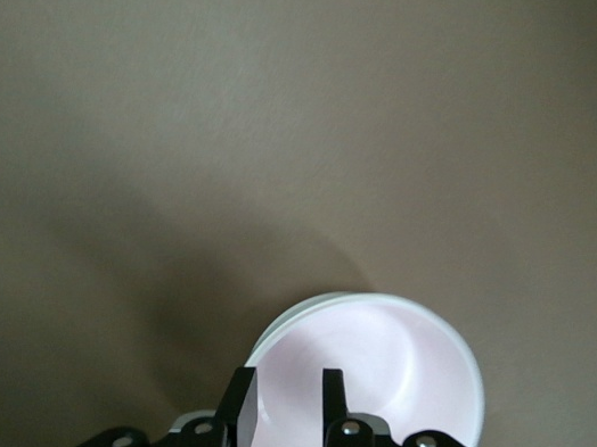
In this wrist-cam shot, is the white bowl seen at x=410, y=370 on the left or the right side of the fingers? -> right
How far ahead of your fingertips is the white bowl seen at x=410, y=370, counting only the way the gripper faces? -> 0.074 m
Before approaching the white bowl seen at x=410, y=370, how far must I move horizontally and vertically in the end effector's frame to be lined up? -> right by 0.061 m, down by 0.022 m
